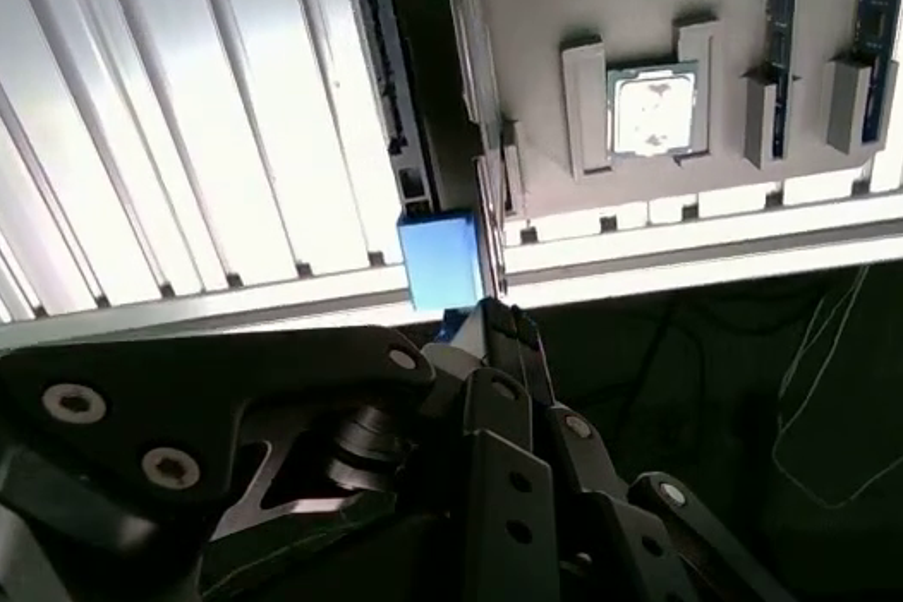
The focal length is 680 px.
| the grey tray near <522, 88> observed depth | 30 cm |
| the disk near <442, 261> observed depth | 18 cm |
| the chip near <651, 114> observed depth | 29 cm |
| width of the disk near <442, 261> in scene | 2 cm |
